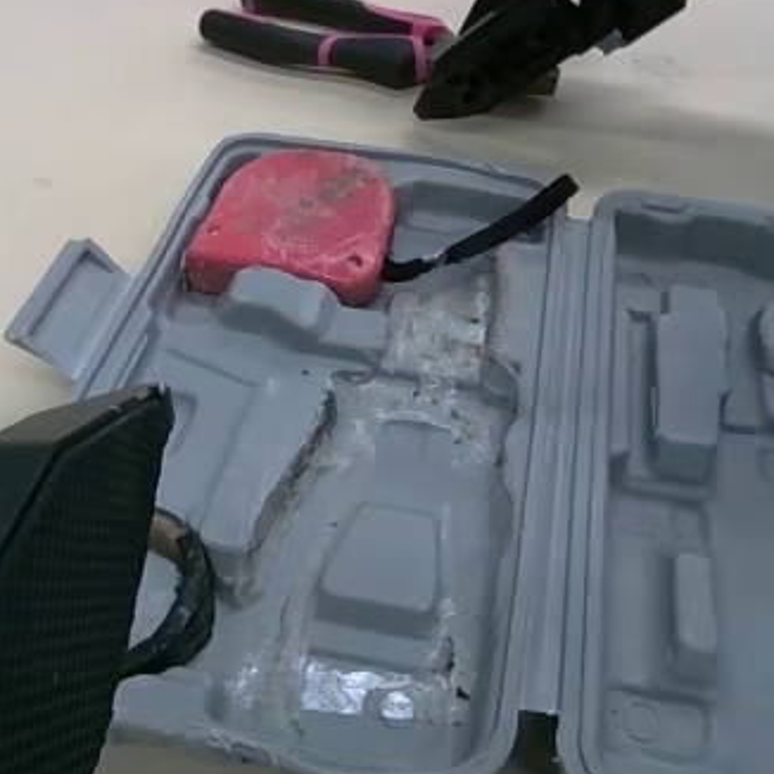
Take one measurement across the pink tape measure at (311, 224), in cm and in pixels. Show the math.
Actual size ≈ 5.9 cm
Opposite edges: (206, 216), (393, 231)
Apparent size = sqrt((393 - 206)^2 + (231 - 216)^2) = 188 px
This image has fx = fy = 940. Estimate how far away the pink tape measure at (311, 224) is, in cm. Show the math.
Depth = focal length * actual size / apparent size = 940 * 5.9 / 188 = 29.5 cm
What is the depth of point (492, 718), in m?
0.194
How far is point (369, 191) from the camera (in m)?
0.304
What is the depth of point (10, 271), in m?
0.311
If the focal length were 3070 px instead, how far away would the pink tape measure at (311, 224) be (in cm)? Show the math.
Depth = focal length * actual size / apparent size = 3070 * 5.9 / 188 = 96.3 cm
